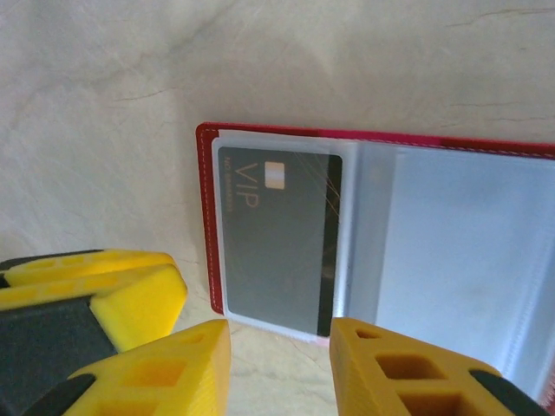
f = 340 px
- which direction should the robot hand go, and how much, to face the pocketed grey VIP card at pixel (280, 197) straight on
I need it in cm.
- 0.1 cm right, 1.4 cm up.
- The pocketed grey VIP card — how far ahead of the fingertips along the approach axis? I need it in cm.
- 6.2 cm.
